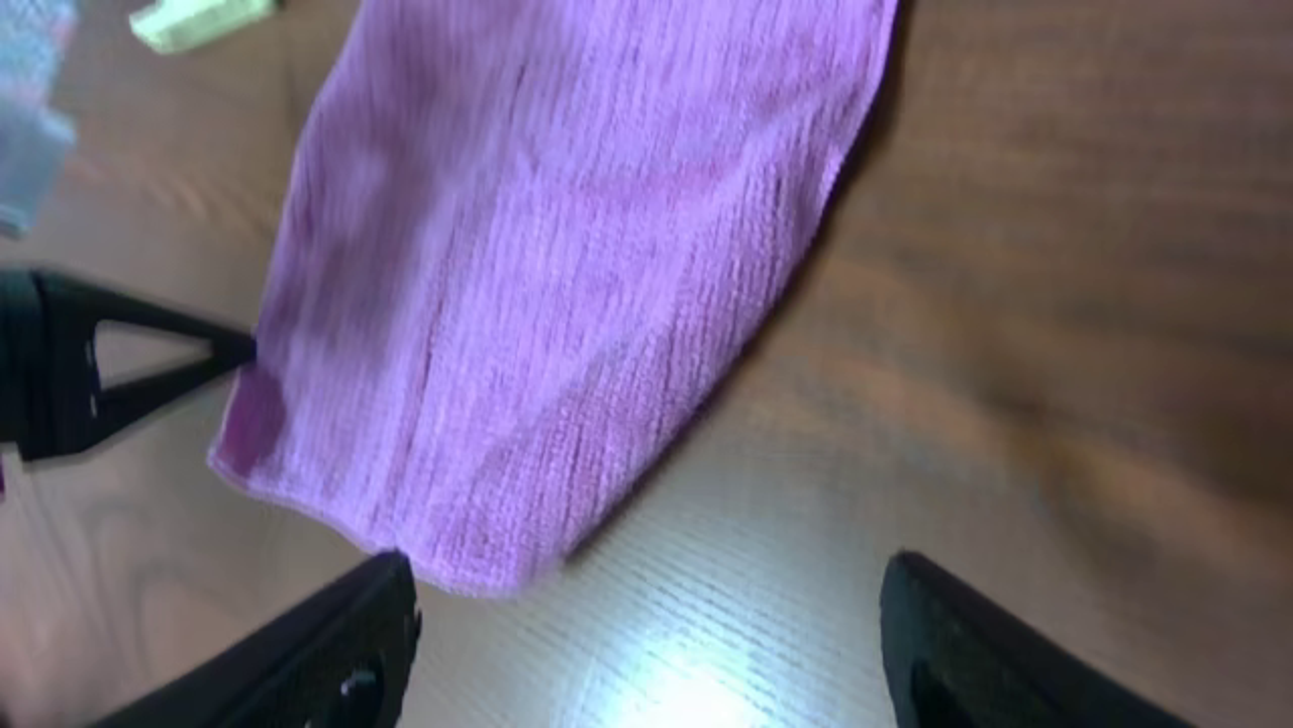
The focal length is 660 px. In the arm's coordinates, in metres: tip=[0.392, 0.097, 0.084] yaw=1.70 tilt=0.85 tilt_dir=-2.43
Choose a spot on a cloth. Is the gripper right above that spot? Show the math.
Cloth: pixel (572, 152)
Going straight down, the gripper lands at: (830, 569)
Offset right in the image ≈ -0.084 m
Offset up in the image ≈ 0.145 m
Image right, in the arm's axes = (cos(yaw), sin(yaw)) = (cos(1.70), sin(1.70)) = (-0.129, 0.992)
Image up, in the arm's axes = (-sin(yaw), cos(yaw)) = (-0.992, -0.129)
Move = offset right * image right + offset up * image up = -0.084 * (-0.129, 0.992) + 0.145 * (-0.992, -0.129) = (-0.133, -0.102) m
Goal = tip + move = (0.392, 0.097) + (-0.133, -0.102) = (0.259, -0.005) m
Distance to move = sqrt((-0.133)^2 + (-0.102)^2) = 0.168 m
Lined up (within 0.02 m)? 0.168 >= 0.02, so no
